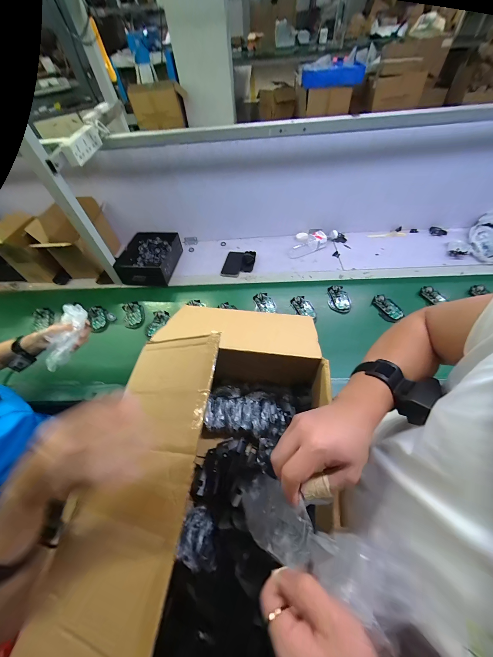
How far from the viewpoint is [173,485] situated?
0.294m

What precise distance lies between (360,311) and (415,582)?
0.674m

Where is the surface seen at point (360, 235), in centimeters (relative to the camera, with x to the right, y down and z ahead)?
(48.6, -39.9, 100.5)

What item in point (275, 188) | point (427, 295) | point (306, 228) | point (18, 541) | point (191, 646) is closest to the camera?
point (18, 541)

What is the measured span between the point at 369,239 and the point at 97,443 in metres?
1.110

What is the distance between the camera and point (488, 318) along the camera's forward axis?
23.8 cm

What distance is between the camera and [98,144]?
736 mm

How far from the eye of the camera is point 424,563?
0.680 feet

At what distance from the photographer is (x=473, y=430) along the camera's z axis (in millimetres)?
198

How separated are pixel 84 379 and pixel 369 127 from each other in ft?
3.783

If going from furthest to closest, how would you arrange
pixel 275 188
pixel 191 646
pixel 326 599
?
pixel 275 188 > pixel 191 646 > pixel 326 599

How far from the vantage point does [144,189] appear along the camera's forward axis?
3.258 feet

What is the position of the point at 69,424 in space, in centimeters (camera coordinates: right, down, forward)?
(-17.3, 9.4, 22.9)

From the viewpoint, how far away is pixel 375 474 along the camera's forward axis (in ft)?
0.960

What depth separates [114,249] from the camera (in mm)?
1075

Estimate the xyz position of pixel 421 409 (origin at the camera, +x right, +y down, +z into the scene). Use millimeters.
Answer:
(200, 93, 268)

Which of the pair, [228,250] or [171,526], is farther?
[228,250]

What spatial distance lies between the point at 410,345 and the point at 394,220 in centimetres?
83.8

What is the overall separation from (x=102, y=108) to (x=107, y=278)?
0.589 meters

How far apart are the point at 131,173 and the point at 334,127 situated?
2.439ft

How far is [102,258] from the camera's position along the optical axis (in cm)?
82.8

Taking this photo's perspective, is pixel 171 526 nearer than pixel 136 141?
Yes

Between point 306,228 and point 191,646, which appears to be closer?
point 191,646
